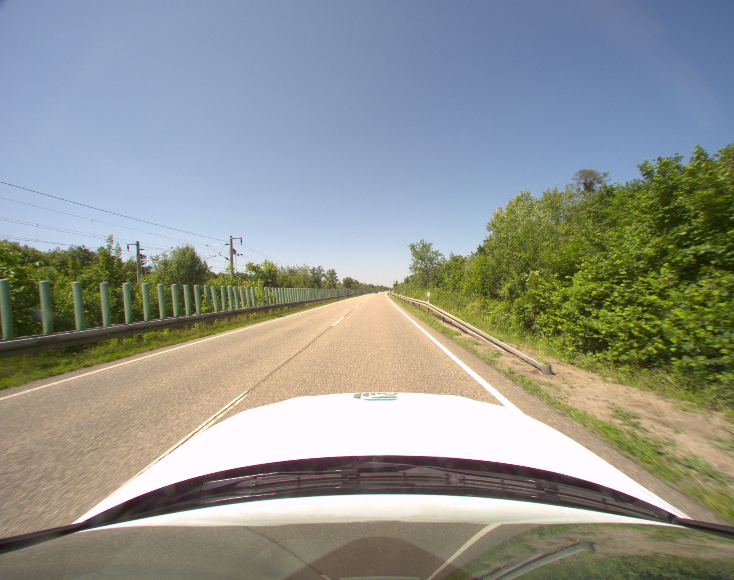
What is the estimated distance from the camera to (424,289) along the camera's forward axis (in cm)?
3594

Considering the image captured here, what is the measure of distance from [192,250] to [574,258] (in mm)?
18991

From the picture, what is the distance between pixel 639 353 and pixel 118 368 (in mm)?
10493

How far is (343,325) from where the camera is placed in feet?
40.8

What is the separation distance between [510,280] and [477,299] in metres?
3.97

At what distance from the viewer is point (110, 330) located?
7350mm

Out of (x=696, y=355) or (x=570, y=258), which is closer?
(x=696, y=355)

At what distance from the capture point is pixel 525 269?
11231 mm

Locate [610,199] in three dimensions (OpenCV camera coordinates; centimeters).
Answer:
(722, -267, 833)

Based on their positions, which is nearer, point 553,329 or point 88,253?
point 553,329

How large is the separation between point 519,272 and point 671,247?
6.33 metres

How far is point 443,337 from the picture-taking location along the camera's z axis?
29.1ft

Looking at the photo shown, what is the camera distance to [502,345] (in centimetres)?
686

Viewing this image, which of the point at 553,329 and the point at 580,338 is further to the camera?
the point at 553,329

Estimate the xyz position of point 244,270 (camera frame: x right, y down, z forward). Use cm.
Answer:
(-1265, -171, 2722)

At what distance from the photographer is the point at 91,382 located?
16.0 ft

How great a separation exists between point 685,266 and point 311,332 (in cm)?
991

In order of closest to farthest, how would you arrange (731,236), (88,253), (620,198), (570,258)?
(731,236)
(620,198)
(570,258)
(88,253)

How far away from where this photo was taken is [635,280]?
6.09 m

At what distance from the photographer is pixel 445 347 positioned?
284 inches

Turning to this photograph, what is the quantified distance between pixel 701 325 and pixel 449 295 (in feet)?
57.7

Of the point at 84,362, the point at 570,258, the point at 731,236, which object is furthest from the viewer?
the point at 570,258

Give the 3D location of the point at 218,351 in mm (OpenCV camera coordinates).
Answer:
(-4134, 1660, 7378)
